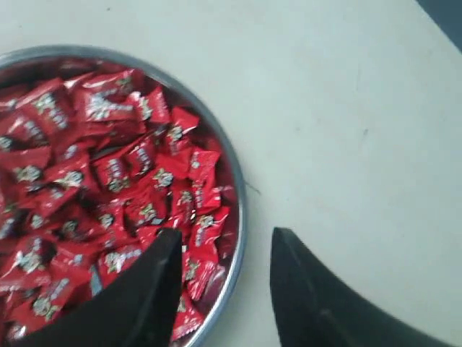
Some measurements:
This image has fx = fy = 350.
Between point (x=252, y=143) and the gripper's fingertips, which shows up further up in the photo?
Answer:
point (x=252, y=143)
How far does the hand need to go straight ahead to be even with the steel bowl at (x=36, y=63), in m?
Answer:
0.143 m
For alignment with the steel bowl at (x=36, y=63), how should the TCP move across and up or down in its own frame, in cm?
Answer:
left by 12.5 cm, up by 4.8 cm
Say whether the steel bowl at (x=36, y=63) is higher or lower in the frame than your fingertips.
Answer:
higher
